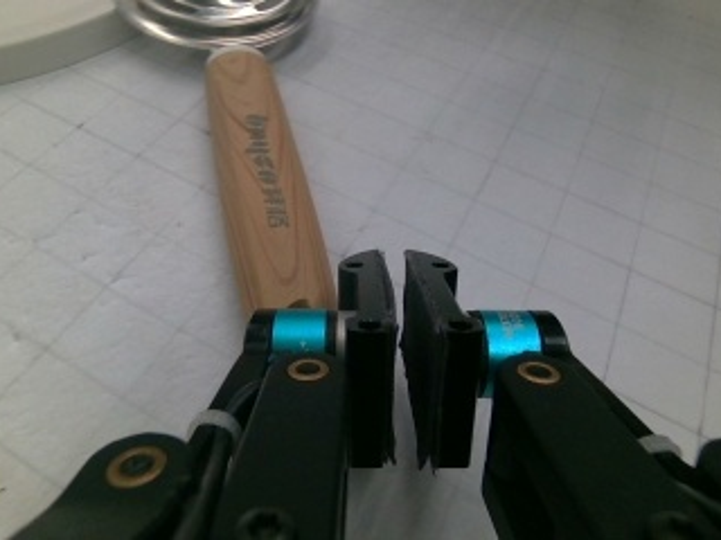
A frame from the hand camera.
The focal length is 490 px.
Which lies at the greater depth: point x=661, y=244 or point x=28, y=464?
point x=661, y=244

Quick one: depth of point x=444, y=509? Answer in cm. Round it. Say it as you would aloud.
ten centimetres

depth from camera for point x=235, y=313
Answer in cm. Round it. Say it as you would aloud.
twelve centimetres

